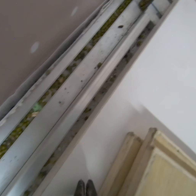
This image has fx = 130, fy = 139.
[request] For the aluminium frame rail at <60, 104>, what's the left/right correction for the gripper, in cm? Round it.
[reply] Left by 3cm
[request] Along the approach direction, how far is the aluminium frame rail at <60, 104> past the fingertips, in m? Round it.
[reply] 0.07m
